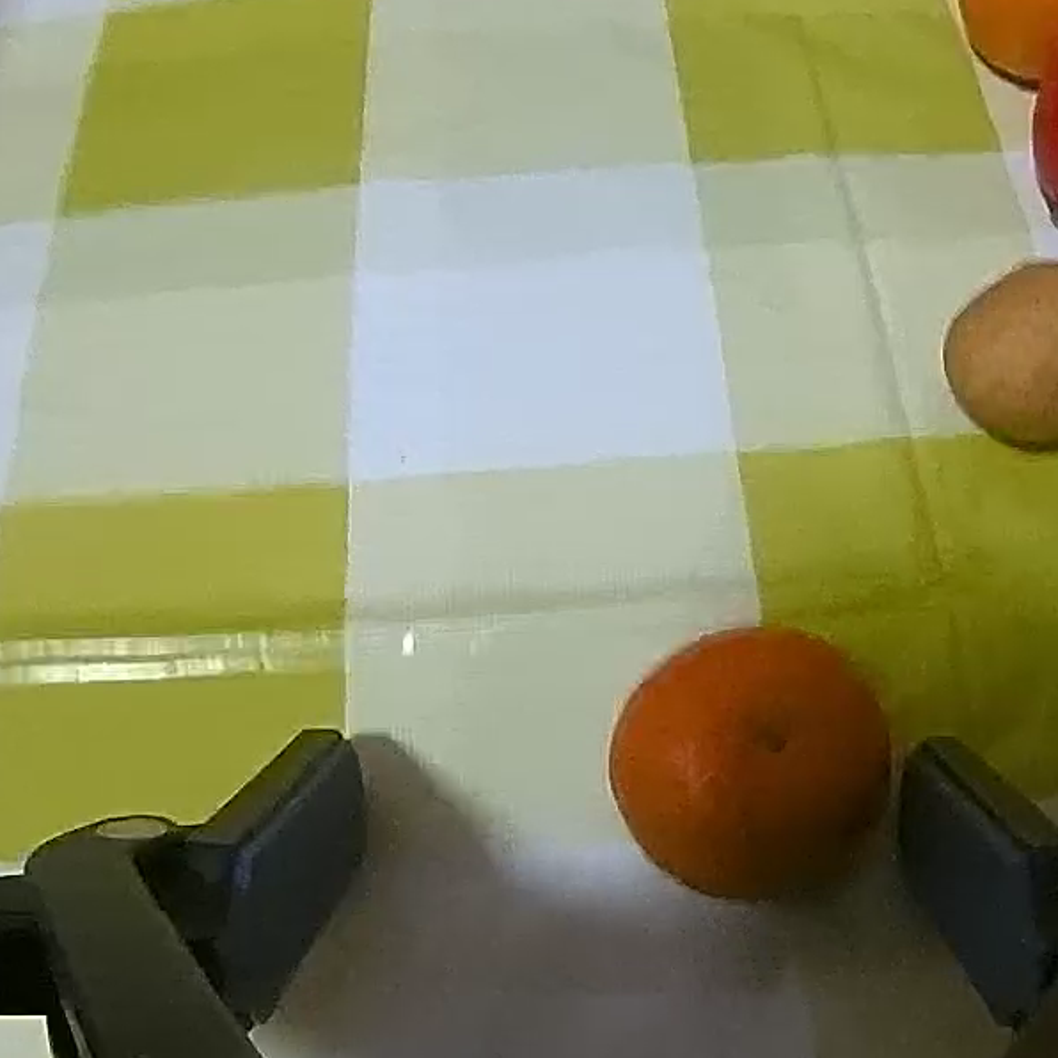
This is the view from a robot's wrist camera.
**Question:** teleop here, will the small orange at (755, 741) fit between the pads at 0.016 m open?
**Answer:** no

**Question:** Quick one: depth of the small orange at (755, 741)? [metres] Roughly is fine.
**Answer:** 0.15 m

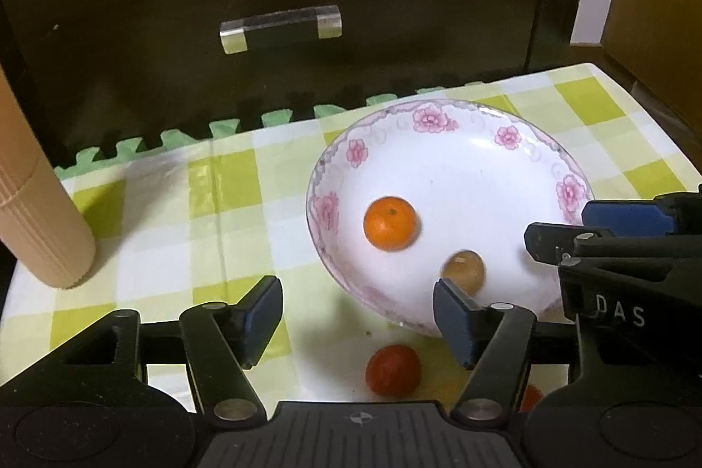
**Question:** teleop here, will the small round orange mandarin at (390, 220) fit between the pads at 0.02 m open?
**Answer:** no

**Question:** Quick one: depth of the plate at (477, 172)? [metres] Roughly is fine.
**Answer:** 0.30 m

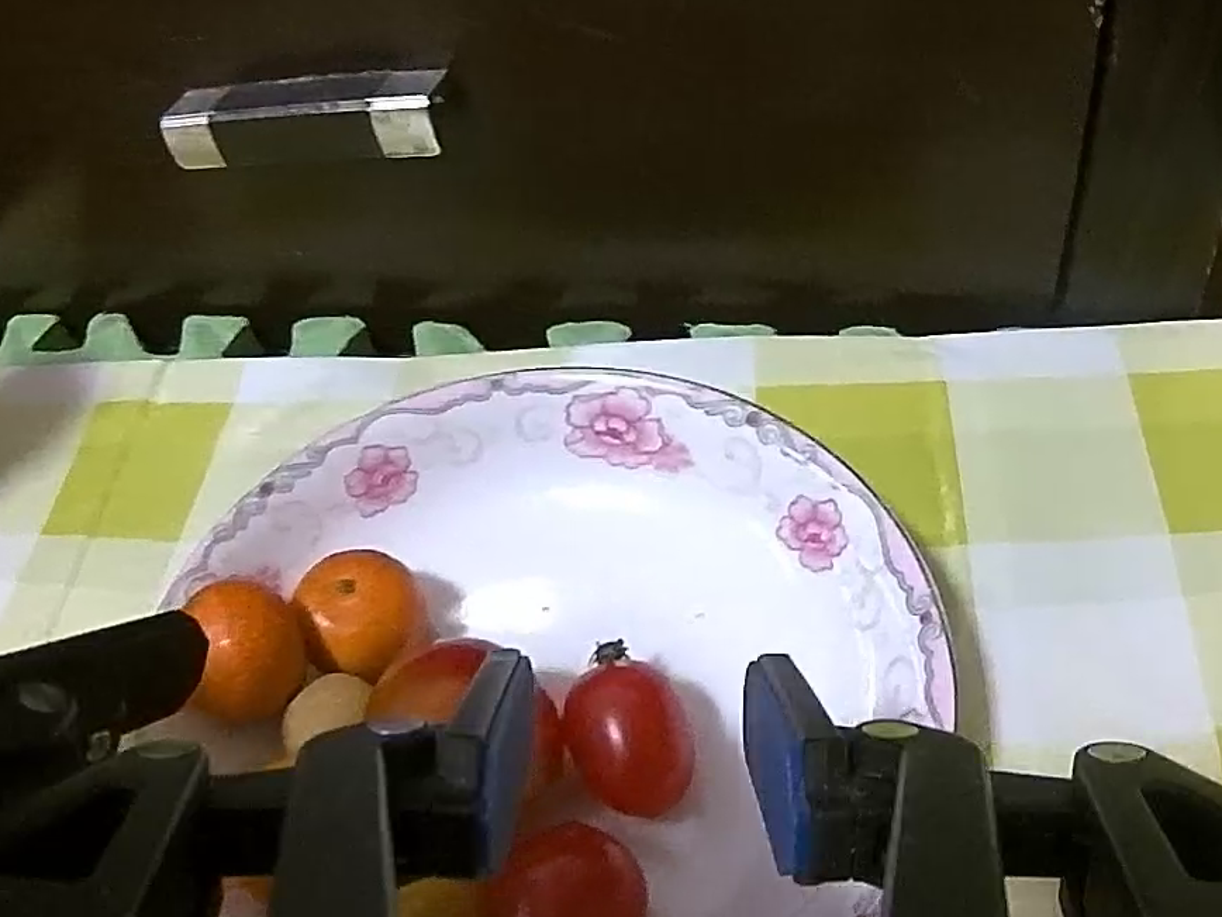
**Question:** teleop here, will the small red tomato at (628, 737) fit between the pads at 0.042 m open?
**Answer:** yes

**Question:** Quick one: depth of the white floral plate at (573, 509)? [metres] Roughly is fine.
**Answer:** 0.28 m

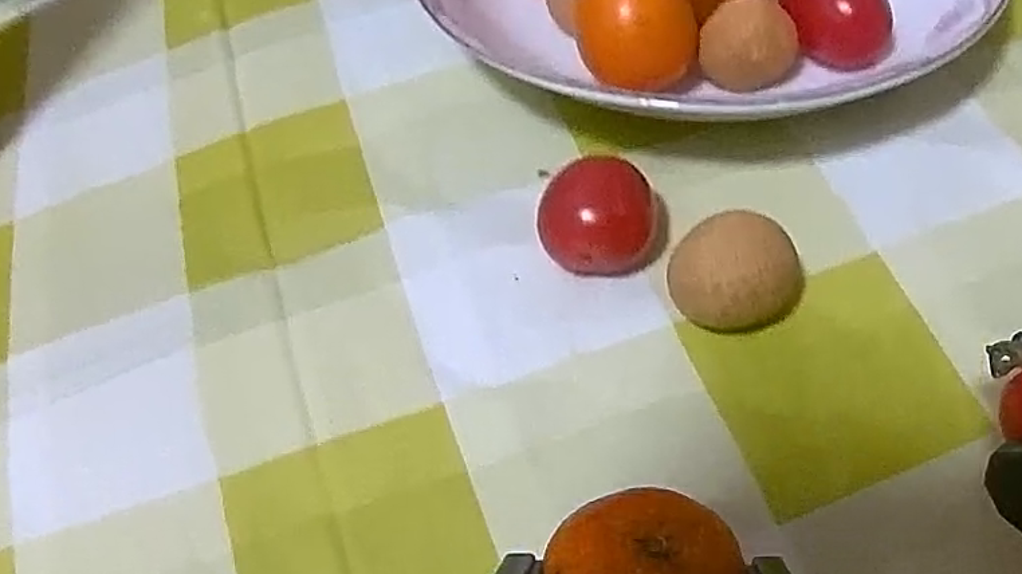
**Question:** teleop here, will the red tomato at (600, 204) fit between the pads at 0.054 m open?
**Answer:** yes

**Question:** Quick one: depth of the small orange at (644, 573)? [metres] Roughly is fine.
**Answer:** 0.14 m

